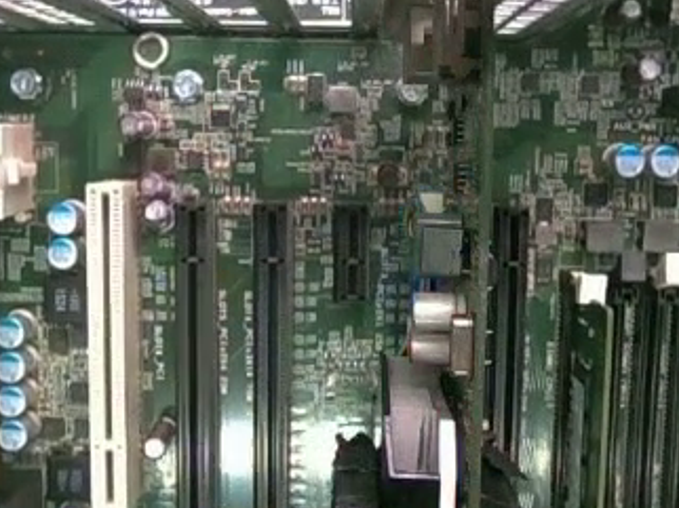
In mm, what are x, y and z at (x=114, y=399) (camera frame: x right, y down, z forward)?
(-57, 37, 215)

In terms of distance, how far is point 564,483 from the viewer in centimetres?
22.5

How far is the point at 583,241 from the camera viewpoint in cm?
21.7

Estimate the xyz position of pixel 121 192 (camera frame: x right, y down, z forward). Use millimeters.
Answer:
(-54, -15, 207)

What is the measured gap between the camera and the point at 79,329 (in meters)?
0.225

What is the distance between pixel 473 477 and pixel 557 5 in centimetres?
8.9

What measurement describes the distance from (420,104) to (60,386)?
0.122 metres

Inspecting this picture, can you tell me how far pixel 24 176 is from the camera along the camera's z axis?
8.20 inches

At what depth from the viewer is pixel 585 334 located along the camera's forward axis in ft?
0.665

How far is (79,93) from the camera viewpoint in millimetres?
217

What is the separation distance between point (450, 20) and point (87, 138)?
0.117 metres

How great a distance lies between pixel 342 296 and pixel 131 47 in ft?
0.277

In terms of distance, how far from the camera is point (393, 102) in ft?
0.707

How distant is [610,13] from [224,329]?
13.0 cm

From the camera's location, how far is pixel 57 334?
225 millimetres

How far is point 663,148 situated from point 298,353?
4.29 inches

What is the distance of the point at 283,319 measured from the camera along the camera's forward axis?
8.75 inches

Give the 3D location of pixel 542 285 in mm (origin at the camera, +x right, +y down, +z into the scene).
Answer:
(54, 8, 220)
